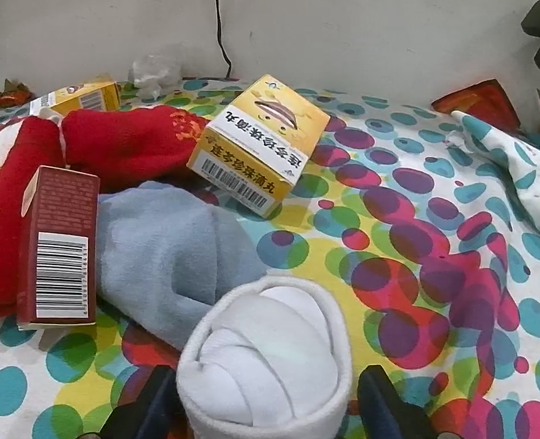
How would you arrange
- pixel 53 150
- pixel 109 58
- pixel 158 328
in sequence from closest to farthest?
pixel 158 328 < pixel 53 150 < pixel 109 58

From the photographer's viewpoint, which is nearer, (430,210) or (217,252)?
(217,252)

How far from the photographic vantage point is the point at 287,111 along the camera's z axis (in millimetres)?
196

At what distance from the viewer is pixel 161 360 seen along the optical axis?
0.121m

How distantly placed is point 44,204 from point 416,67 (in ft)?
1.034

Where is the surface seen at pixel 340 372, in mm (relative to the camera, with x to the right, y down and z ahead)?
(18, 38, 81)

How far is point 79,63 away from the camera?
349 millimetres

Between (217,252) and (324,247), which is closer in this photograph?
(217,252)

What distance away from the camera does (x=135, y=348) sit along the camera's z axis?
12.5 cm

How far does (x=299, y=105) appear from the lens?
208 mm

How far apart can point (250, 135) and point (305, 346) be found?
4.41 inches

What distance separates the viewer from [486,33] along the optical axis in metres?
0.244

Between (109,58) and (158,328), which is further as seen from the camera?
(109,58)

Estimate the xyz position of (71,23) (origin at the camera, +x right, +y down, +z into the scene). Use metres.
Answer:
(-0.223, -0.241, 0.313)

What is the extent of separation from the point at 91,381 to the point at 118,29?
1.164 ft

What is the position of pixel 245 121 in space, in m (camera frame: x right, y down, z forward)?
(-0.012, -0.049, 0.170)

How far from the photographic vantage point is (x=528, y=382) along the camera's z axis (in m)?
0.109

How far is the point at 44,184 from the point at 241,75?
0.870 ft

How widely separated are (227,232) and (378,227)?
0.090 meters

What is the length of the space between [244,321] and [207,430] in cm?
3.0

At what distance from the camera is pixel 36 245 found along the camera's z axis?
106 mm

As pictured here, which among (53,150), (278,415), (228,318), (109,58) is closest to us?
(278,415)

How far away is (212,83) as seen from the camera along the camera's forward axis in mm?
331
